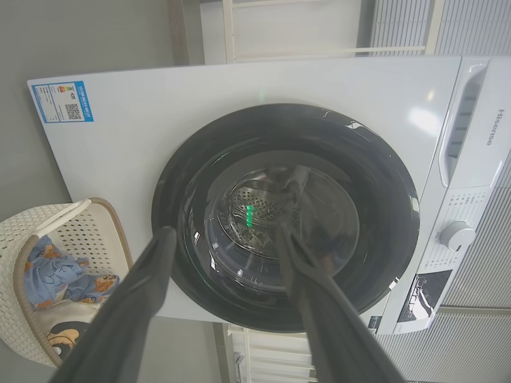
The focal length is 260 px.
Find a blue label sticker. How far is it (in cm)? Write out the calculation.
Location: (61, 97)
Edges: (61, 82), (64, 121)
Apparent span = √((64 - 61)² + (121 - 82)²) = 39 px
Actual span ≈ 6.7 cm
Distance = focal length × actual span / apparent span = 260 × 6.7 / 39 = 44.7 cm
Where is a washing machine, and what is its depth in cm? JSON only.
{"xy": [350, 148], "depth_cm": 40.0}
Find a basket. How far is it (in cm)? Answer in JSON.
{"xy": [80, 225], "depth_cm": 53.8}
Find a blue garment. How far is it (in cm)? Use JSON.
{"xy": [54, 269], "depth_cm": 43.6}
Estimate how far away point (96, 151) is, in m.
0.487
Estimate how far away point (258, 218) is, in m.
0.578
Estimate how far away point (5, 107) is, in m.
0.431
